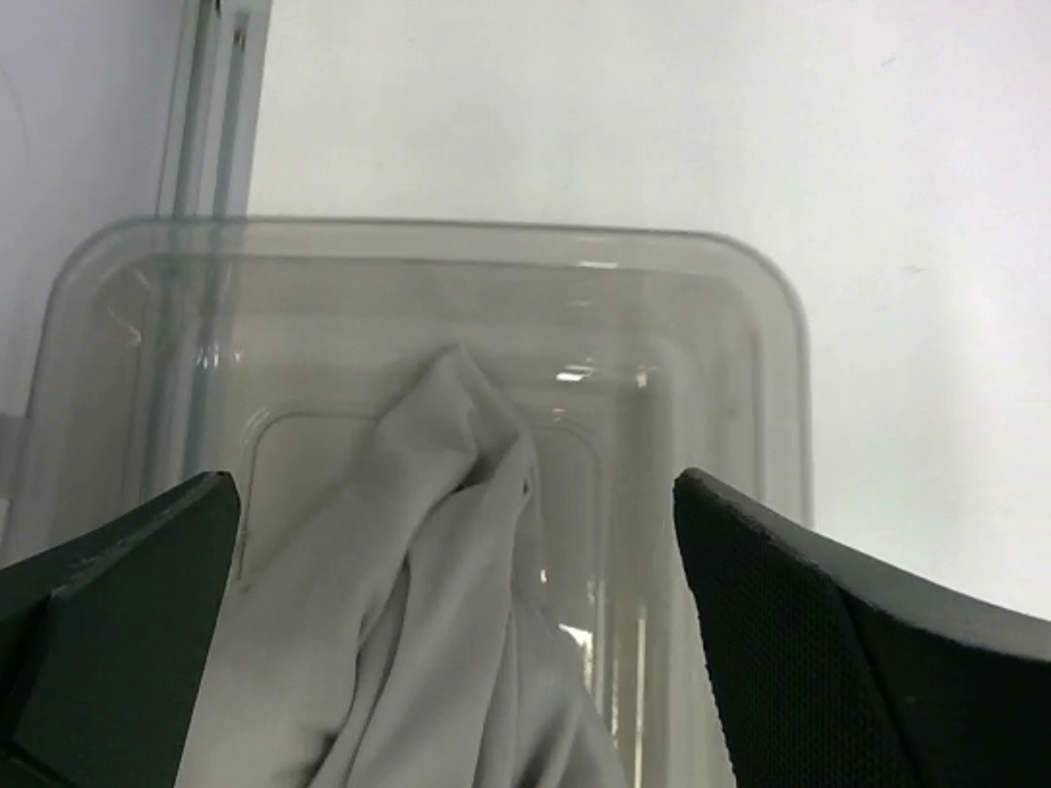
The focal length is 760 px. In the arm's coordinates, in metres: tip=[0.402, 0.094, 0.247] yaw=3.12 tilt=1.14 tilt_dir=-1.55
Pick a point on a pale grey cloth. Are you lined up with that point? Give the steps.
Pale grey cloth: at (397, 705)
Where the gripper would land if it went straight down: (487, 544)
Offset right in the image ≈ -0.031 m
Offset up in the image ≈ -0.057 m
Image right, in the arm's axes = (cos(yaw), sin(yaw)) = (cos(3.12), sin(3.12)) = (-1.000, 0.022)
Image up, in the arm's axes = (-sin(yaw), cos(yaw)) = (-0.022, -1.000)
Move = offset right · image right + offset up · image up = -0.031 · (-1.000, 0.022) + (-0.057) · (-0.022, -1.000) = (0.032, 0.056) m
New position = tip + move = (0.402, 0.094) + (0.032, 0.056) = (0.434, 0.150) m
Distance to move = √(0.032² + 0.056²) = 0.064 m
Lined up (within 0.02 m)? 0.064 ≥ 0.02, so no
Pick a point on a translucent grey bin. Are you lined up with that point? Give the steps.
Translucent grey bin: at (242, 348)
Where the gripper would land if it went straight down: (487, 544)
Offset right in the image ≈ -0.129 m
Offset up in the image ≈ 0.104 m
Image right, in the arm's axes = (cos(yaw), sin(yaw)) = (cos(3.12), sin(3.12)) = (-1.000, 0.022)
Image up, in the arm's axes = (-sin(yaw), cos(yaw)) = (-0.022, -1.000)
Move = offset right · image right + offset up · image up = -0.129 · (-1.000, 0.022) + 0.104 · (-0.022, -1.000) = (0.127, -0.107) m
New position = tip + move = (0.402, 0.094) + (0.127, -0.107) = (0.529, -0.013) m
Distance to move = √(0.127² + (-0.107)²) = 0.166 m
Lined up (within 0.02 m)? 0.166 ≥ 0.02, so no
